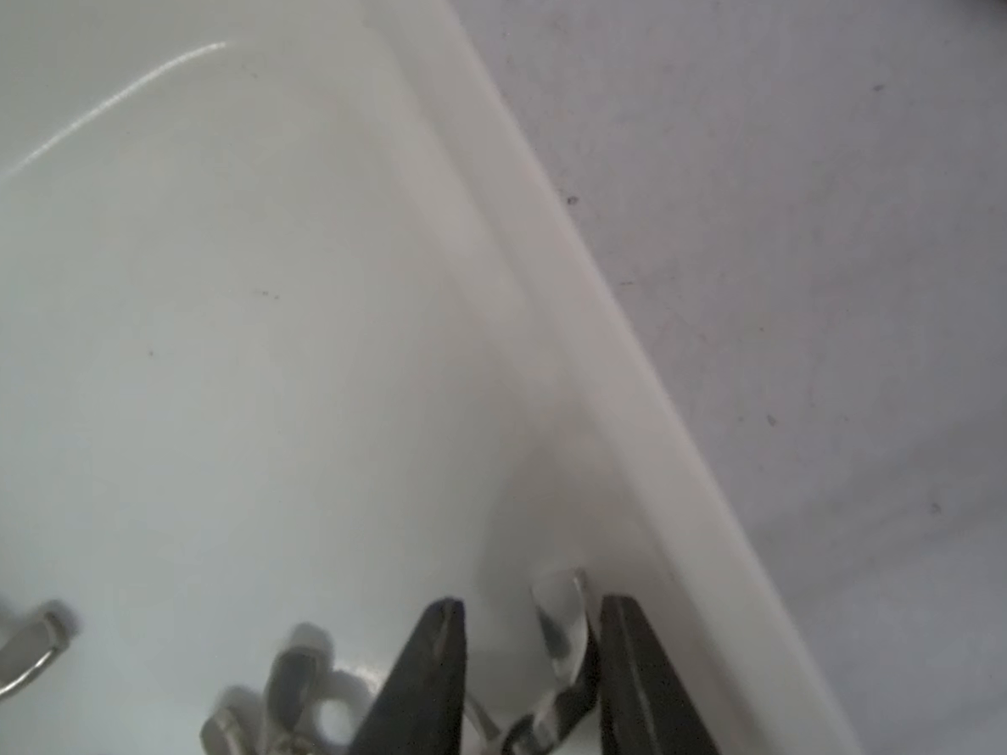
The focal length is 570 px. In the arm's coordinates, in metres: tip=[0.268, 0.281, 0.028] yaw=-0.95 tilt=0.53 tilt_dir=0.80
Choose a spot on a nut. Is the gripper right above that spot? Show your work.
Nut: at (534, 740)
Where the gripper would land: (548, 596)
Error right in the image ≈ -0.002 m
Error up in the image ≈ -0.020 m
Image right, in the arm's axes = (cos(yaw), sin(yaw)) = (cos(-0.95), sin(-0.95)) = (0.582, -0.813)
Image up, in the arm's axes = (-sin(yaw), cos(yaw)) = (0.813, 0.582)
Move = error right × image right + error up × image up = -0.002 × (0.582, -0.813) + (-0.020) × (0.813, 0.582) = (-0.017, -0.010) m
Target = tip + move = (0.268, 0.281) + (-0.017, -0.010) = (0.251, 0.271) m
Distance to move = √((-0.017)² + (-0.010)²) = 0.01972 m
Lined up (within 0.02 m)? 0.01972 < 0.02, so yes
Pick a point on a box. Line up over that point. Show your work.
Box: at (92, 368)
Where the gripper would land: (548, 596)
Error right in the image ≈ -0.093 m
Error up in the image ≈ 0.039 m
Image right, in the arm's axes = (cos(yaw), sin(yaw)) = (cos(-0.95), sin(-0.95)) = (0.582, -0.813)
Image up, in the arm's axes = (-sin(yaw), cos(yaw)) = (0.813, 0.582)
Move = error right × image right + error up × image up = -0.093 × (0.582, -0.813) + 0.039 × (0.813, 0.582) = (-0.022, 0.098) m
Target = tip + move = (0.268, 0.281) + (-0.022, 0.098) = (0.246, 0.379) m
Distance to move = √((-0.022)² + 0.098²) = 0.100 m
Lined up before the move (within 0.02 m)? 0.100 ≥ 0.02, so no
